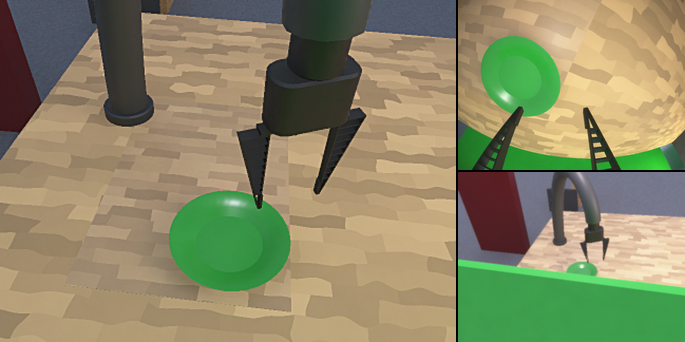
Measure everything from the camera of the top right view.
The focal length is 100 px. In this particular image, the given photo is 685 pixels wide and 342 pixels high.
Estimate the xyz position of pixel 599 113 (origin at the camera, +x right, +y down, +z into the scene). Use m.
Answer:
(0.067, 0.069, 0.236)

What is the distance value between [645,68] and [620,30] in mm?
104

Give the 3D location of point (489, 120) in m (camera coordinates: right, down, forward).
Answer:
(-0.254, 0.109, 0.234)

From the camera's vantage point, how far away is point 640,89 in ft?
0.691

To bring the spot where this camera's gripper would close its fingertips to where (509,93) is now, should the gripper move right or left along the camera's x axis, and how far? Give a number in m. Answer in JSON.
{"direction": "left", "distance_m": 0.106}

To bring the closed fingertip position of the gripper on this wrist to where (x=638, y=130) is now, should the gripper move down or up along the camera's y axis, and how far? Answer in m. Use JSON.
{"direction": "down", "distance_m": 0.144}

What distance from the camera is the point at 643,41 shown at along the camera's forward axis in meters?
0.154

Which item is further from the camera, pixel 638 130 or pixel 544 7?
pixel 638 130

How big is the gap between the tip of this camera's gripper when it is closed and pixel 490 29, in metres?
0.176

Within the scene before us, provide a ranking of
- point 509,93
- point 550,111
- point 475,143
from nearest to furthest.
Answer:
point 509,93, point 550,111, point 475,143

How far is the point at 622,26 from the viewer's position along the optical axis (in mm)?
142

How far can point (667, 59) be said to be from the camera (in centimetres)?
17.3

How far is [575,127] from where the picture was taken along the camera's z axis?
0.256 metres

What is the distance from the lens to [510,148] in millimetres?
437

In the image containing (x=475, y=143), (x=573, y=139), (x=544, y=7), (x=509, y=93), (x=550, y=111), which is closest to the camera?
(x=544, y=7)

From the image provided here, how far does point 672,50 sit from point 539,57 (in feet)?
1.020

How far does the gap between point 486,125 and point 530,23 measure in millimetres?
341

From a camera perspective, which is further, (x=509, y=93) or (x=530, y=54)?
(x=509, y=93)

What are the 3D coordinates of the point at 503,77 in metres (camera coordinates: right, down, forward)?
(-0.132, -0.015, 0.168)

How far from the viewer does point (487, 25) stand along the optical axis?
119mm

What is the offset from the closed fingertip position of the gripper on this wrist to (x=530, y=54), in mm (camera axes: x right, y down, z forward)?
(-40, -77, 32)

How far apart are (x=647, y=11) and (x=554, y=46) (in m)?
0.192

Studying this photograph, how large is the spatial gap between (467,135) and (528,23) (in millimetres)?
701

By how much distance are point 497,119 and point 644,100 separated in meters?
0.417

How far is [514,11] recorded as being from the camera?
11.7cm

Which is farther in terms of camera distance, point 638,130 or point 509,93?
point 638,130

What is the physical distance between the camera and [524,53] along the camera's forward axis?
14.8cm
